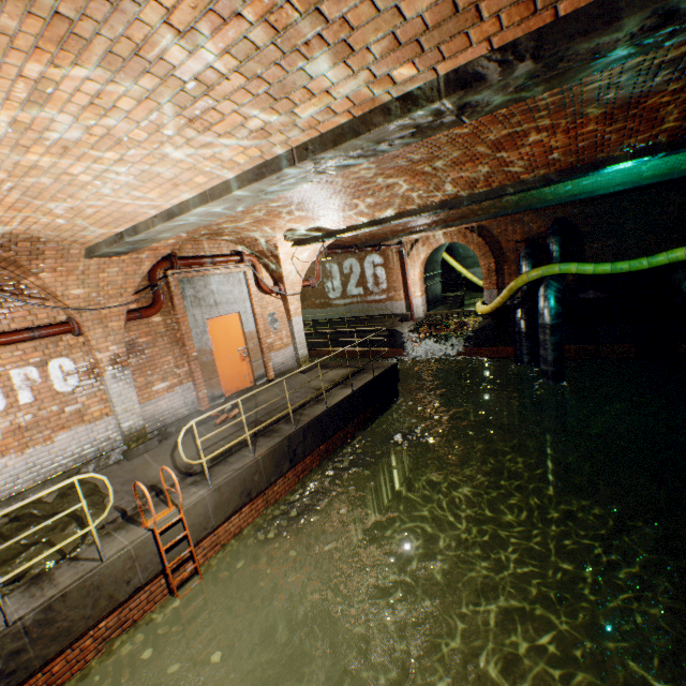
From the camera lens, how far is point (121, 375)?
6.89 metres

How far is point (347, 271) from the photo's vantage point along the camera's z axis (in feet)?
67.1

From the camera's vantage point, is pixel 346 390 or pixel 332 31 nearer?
pixel 332 31

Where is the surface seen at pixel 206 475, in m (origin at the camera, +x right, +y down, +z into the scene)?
(-2.66, 2.57, 6.67)

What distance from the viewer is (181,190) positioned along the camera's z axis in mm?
3584

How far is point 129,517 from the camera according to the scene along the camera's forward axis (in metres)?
5.75

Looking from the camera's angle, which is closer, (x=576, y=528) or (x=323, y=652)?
(x=323, y=652)

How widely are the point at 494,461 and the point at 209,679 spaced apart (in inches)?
459

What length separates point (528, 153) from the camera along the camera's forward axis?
17.3 ft

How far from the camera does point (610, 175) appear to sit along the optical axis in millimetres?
8609

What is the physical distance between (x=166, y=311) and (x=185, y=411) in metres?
2.39

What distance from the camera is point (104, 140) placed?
8.77 ft

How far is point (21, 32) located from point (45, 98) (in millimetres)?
562

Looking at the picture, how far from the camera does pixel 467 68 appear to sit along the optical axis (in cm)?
204

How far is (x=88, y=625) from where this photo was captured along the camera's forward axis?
15.1 ft

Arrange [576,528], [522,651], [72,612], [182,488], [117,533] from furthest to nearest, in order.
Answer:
1. [576,528]
2. [522,651]
3. [182,488]
4. [117,533]
5. [72,612]

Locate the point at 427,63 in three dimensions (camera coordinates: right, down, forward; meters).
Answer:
(0.50, -1.65, 2.03)

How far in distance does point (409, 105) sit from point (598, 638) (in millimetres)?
10756

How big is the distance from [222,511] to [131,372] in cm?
336

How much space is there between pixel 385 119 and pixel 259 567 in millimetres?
7990

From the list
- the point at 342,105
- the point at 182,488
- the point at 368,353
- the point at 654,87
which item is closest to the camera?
the point at 342,105

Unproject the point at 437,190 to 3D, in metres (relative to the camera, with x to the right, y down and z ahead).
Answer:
(1.79, -2.89, 6.48)

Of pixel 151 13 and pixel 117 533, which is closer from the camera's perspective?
pixel 151 13
